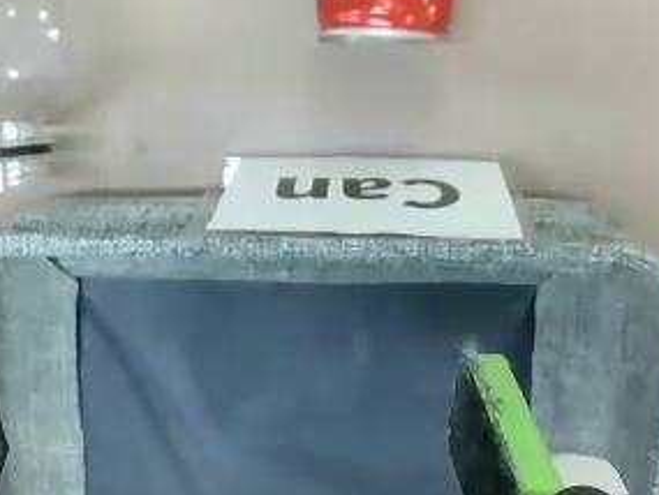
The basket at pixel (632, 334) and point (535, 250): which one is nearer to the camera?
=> Point (535, 250) is closest.
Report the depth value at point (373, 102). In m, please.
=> Somewhere near 0.351 metres.
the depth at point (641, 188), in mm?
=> 351 millimetres from the camera.
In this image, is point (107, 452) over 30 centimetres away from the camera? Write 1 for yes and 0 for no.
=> 1
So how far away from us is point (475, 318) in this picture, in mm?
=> 353 millimetres.
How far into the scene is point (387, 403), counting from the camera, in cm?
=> 36.3 centimetres or so.
